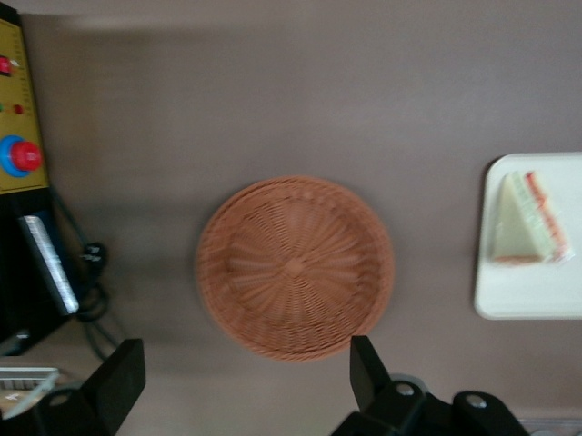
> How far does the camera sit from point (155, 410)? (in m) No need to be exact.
0.66 m
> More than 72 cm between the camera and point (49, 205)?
no
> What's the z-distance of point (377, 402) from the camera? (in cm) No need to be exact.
10 cm
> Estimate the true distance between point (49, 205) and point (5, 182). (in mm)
90 mm
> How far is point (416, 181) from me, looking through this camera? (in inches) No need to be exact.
21 in
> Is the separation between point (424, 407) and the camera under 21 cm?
yes
